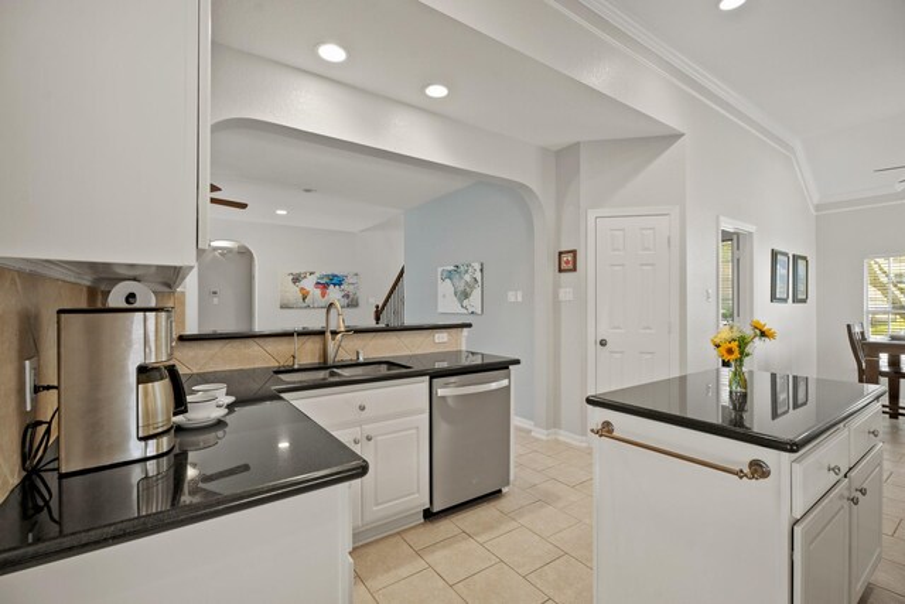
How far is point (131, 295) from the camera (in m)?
1.266
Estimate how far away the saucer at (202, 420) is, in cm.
135.6
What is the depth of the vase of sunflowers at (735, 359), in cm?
160.4
